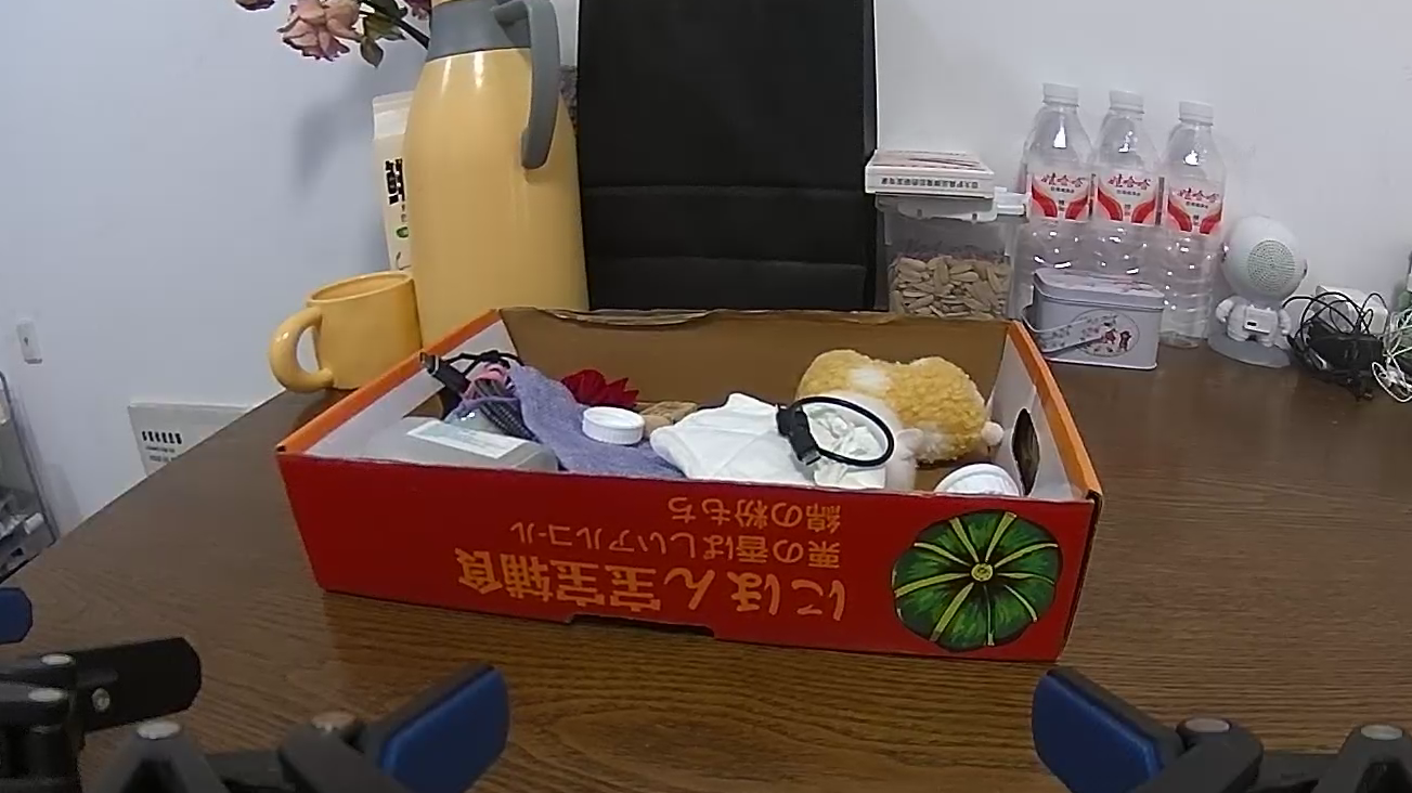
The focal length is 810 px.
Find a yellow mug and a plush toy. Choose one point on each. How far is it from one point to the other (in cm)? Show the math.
Yellow mug: at (365, 320), depth ≈ 56.2 cm
Plush toy: at (936, 402), depth ≈ 40.9 cm
Offset across the image ≈ 41.1 cm
Depth offset = 56.2 - 40.9 = 15.3 cm
Straight-line distance = √(offset across the image² + depth offset²) = √(41.1² + 15.3²) = 43.9 cm
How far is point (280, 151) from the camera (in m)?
0.809
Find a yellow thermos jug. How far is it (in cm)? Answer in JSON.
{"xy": [491, 168], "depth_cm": 51.9}
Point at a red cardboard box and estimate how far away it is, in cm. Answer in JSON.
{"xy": [834, 569], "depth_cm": 27.8}
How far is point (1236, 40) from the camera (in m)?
0.569
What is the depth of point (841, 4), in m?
0.541
